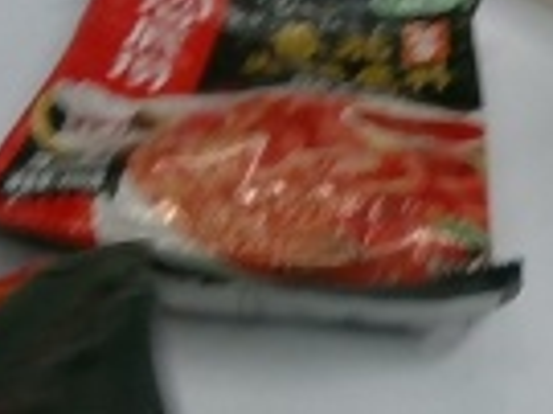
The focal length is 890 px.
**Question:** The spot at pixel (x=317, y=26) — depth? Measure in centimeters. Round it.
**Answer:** Around 36 centimetres.

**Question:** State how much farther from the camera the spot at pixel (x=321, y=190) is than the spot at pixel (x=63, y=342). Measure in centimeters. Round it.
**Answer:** Around 17 centimetres.

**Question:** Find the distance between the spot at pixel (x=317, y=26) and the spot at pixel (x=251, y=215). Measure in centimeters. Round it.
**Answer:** Around 15 centimetres.

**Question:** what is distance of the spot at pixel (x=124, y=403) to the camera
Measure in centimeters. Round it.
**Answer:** Around 8 centimetres.

